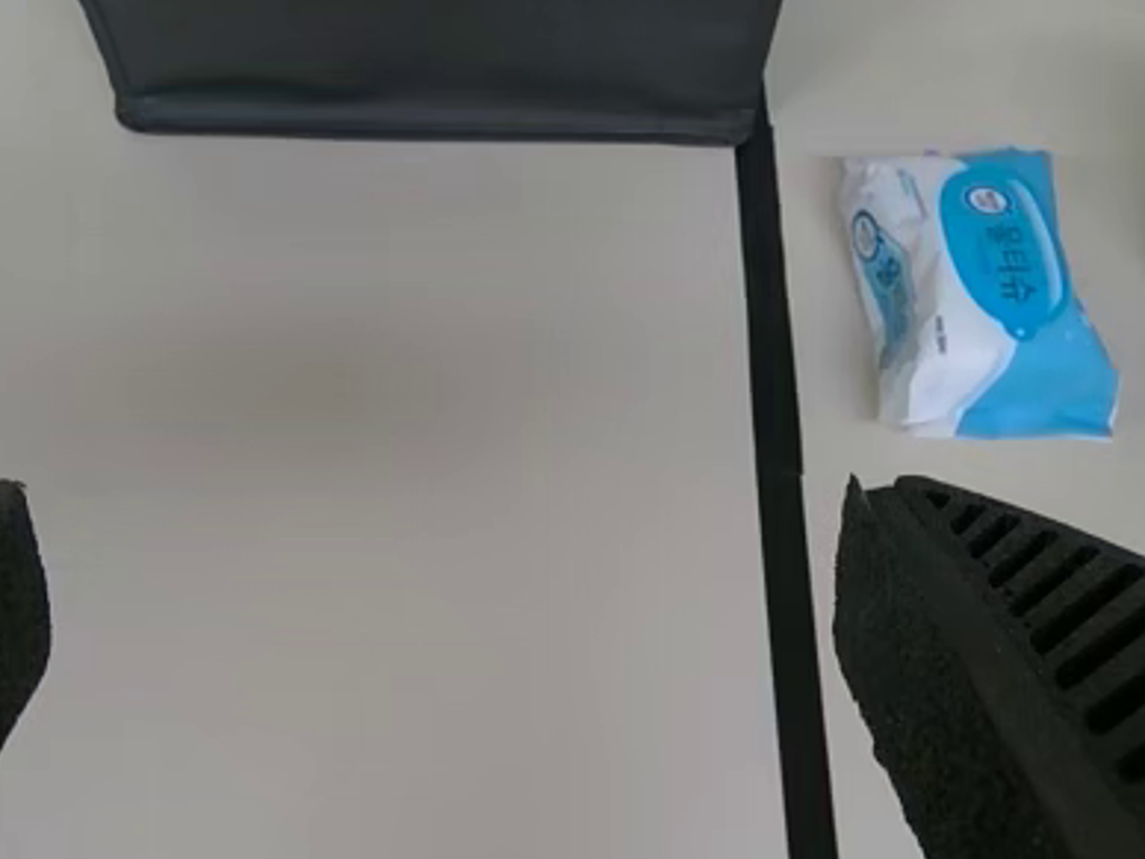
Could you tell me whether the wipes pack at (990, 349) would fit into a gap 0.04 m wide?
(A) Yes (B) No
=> (B) No
